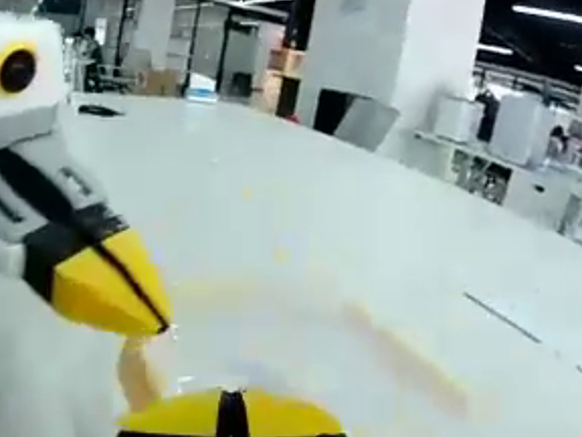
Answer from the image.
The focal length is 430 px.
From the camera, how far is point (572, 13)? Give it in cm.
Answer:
roughly 395.6 cm
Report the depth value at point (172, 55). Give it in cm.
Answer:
roughly 659.1 cm
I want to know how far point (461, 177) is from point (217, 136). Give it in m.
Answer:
roughly 2.792 m
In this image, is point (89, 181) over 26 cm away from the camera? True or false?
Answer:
false
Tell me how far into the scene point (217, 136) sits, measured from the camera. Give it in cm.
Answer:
roughly 114.2 cm
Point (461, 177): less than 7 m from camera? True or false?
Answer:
true
